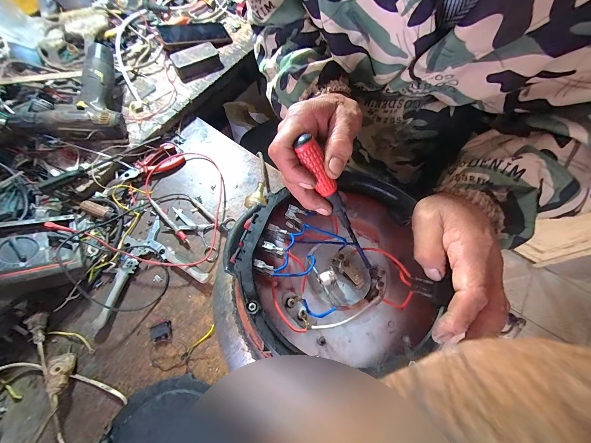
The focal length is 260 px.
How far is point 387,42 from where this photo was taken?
0.754ft

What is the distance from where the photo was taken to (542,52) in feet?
0.602

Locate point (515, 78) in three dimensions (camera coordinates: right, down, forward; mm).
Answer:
(177, -115, 209)

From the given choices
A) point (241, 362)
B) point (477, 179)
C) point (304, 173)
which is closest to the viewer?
point (304, 173)

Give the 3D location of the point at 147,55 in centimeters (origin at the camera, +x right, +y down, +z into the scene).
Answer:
(-35.1, -39.5, 61.7)

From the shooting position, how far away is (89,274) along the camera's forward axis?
439 mm

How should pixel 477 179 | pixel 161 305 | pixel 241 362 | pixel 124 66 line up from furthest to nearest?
pixel 124 66 > pixel 161 305 > pixel 241 362 > pixel 477 179

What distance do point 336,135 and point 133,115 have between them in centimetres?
52.6

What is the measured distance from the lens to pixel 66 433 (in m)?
0.356

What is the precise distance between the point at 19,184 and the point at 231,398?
551 millimetres

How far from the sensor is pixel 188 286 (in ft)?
1.443

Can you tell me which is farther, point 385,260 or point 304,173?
point 385,260

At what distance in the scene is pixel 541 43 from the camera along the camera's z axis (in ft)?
0.582

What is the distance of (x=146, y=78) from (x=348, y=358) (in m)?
0.704

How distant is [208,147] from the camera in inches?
22.06

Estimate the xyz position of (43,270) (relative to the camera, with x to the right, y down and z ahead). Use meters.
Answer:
(-0.375, 0.073, 0.387)

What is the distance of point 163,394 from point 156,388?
0.014 meters

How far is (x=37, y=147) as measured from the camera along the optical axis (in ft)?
1.681

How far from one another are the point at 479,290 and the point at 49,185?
0.664 m

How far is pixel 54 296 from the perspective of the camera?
17.12 inches

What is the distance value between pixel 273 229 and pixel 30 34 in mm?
772

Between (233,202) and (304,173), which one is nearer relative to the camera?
(304,173)

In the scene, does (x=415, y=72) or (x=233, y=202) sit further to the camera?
(x=233, y=202)
